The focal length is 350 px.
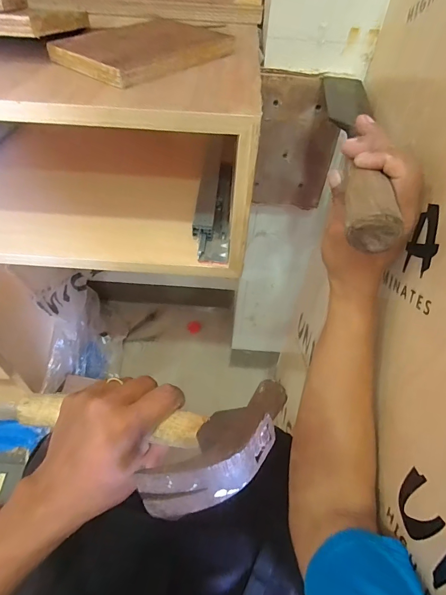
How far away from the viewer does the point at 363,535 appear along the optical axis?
29.4 cm

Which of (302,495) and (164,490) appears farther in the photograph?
(302,495)

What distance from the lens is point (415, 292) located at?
0.311 metres

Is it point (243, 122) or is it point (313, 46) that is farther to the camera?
point (313, 46)

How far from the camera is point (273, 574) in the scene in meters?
0.487

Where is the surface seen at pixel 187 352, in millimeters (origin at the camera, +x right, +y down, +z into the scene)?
(-117, 180, 1135)

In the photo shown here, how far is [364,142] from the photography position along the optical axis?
0.957 feet

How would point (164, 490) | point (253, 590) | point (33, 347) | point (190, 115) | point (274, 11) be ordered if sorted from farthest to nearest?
point (33, 347), point (253, 590), point (274, 11), point (190, 115), point (164, 490)

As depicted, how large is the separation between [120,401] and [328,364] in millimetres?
202

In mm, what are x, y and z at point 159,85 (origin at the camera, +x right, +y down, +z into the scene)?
(-69, -228, 374)

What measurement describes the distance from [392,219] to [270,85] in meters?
0.332

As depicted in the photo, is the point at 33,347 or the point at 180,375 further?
the point at 180,375

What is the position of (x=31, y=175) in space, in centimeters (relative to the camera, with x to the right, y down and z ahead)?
(-32.8, -20.8, 59.6)

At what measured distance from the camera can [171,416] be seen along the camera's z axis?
0.281m

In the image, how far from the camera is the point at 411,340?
1.033 ft

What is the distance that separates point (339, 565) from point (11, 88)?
0.531m

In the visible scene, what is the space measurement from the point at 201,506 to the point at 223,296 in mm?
1079

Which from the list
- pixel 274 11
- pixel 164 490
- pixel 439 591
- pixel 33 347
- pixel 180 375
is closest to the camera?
pixel 164 490

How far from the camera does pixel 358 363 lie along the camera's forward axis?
0.337 m

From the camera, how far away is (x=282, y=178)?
1.902ft

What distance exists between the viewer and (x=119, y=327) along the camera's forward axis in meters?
1.231

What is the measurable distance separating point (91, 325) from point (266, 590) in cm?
85.8

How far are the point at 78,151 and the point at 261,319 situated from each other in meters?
0.544
